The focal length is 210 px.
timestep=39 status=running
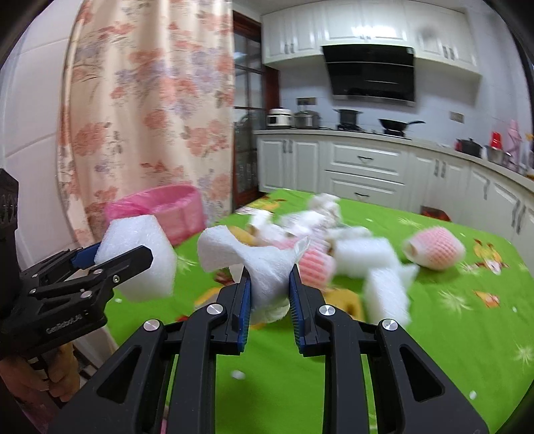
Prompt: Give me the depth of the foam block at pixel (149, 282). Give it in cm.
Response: approximately 14.4 cm

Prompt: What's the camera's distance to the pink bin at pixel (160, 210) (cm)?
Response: approximately 33.9 cm

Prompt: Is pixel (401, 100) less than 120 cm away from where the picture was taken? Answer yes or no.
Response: no

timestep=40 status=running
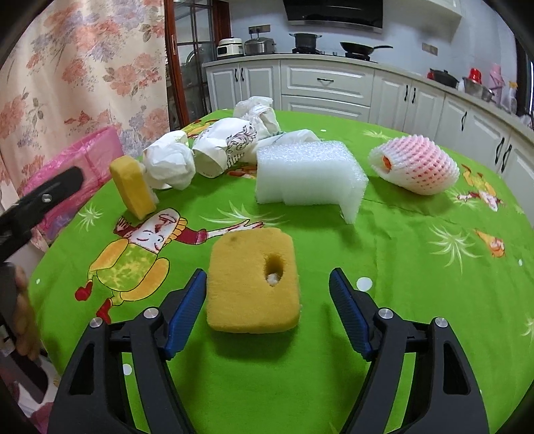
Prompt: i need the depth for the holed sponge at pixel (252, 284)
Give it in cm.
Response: approximately 10.9 cm

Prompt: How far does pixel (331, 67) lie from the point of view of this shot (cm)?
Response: approximately 117.1 cm

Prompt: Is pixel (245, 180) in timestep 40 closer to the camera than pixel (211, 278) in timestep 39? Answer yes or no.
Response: yes

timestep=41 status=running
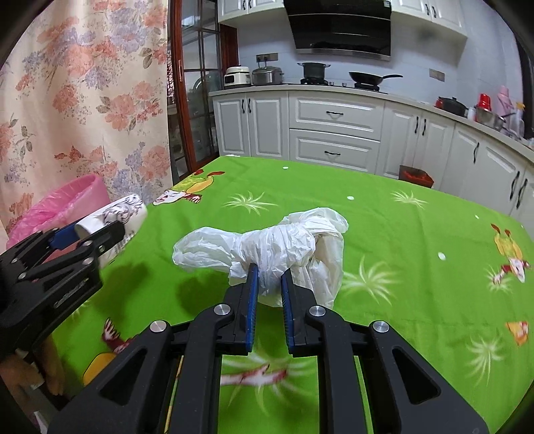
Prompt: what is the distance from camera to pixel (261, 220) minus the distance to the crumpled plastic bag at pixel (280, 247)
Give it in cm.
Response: approximately 13.8 cm

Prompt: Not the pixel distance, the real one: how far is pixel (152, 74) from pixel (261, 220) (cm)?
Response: approximately 62.6 cm

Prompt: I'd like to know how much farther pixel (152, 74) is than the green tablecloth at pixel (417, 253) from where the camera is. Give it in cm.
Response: approximately 26.9 cm

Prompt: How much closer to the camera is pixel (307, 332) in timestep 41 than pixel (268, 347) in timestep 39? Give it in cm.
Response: 12.3 cm

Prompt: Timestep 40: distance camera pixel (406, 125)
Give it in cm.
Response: approximately 119.6 cm

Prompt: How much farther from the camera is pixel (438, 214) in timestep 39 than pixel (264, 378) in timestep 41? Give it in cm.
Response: 110.8 cm

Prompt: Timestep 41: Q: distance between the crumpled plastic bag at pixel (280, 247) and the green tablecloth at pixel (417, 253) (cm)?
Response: approximately 17.8 cm

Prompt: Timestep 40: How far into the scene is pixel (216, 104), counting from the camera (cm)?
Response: approximately 176.9 cm

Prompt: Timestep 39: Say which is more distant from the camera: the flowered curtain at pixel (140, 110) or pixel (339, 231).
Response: the flowered curtain at pixel (140, 110)

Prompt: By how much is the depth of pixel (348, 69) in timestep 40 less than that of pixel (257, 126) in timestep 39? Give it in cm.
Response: 119.5 cm

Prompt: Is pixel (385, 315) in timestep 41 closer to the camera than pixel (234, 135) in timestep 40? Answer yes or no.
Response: yes

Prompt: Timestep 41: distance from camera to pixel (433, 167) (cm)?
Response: approximately 115.6 cm

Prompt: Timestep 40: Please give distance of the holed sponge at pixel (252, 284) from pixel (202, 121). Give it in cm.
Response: approximately 44.1 cm

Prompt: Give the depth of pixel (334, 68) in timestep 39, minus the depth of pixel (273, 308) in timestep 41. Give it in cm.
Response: 139.8 cm

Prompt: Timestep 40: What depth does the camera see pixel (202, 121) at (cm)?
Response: approximately 42.8 cm

